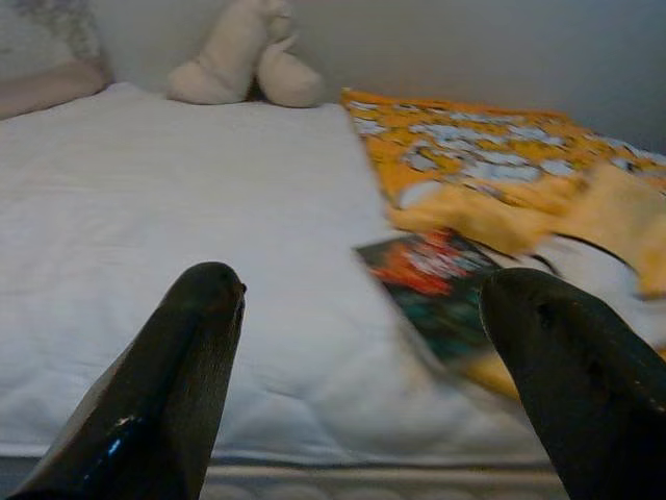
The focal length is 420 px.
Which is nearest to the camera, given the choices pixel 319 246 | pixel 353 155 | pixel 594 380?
pixel 594 380

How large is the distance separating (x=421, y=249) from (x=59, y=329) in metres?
0.369

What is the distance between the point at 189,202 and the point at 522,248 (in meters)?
0.445

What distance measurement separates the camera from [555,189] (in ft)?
1.867

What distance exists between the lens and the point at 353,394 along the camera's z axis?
35.7 cm

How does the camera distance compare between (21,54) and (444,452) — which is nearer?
(444,452)

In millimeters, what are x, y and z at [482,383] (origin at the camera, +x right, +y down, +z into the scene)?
(127, 114, 358)

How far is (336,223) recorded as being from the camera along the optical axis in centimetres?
58.0

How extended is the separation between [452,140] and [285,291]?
0.722 meters

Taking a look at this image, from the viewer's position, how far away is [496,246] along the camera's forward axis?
1.686ft

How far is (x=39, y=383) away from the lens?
0.346 meters

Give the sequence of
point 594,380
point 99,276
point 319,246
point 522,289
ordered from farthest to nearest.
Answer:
1. point 319,246
2. point 99,276
3. point 522,289
4. point 594,380

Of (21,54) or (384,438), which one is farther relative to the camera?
(21,54)

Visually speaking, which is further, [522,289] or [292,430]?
[292,430]

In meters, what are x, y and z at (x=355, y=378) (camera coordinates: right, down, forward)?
(0.020, 0.111, 0.364)

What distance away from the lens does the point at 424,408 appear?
0.353m

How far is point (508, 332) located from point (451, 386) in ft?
0.964

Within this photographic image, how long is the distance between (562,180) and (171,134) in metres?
0.742

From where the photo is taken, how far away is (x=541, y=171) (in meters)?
0.827

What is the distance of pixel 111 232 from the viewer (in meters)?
0.515

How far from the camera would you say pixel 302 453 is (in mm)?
349

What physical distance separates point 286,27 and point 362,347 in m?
1.118

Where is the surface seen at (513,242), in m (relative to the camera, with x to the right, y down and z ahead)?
(0.215, -0.008, 0.501)
